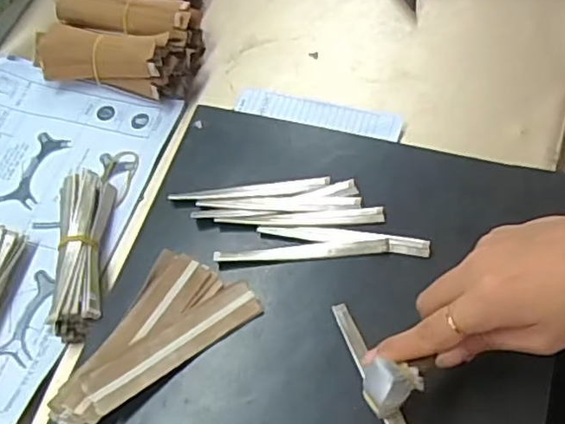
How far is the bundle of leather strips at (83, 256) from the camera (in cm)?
46.8
